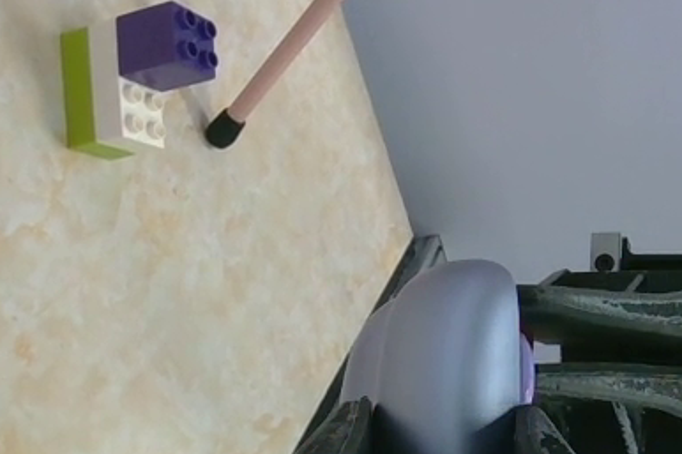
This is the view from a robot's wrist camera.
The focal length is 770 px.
- width across the block at [168, 50]: 2 inches
